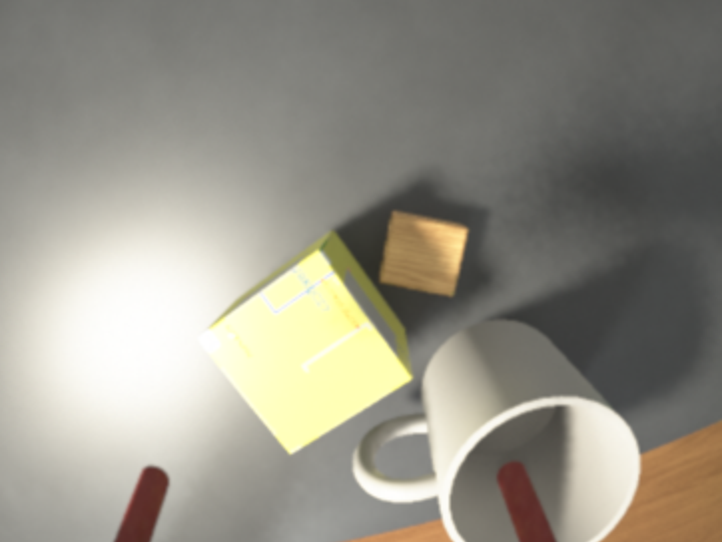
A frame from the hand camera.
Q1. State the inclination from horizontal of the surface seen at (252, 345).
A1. 0 deg

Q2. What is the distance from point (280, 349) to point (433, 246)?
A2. 90 mm

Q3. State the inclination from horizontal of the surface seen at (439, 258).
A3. 0 deg

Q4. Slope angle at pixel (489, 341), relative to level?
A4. 90 deg

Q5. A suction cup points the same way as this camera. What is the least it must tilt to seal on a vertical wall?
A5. 79 deg

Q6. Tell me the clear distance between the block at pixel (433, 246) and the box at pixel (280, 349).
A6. 6 mm

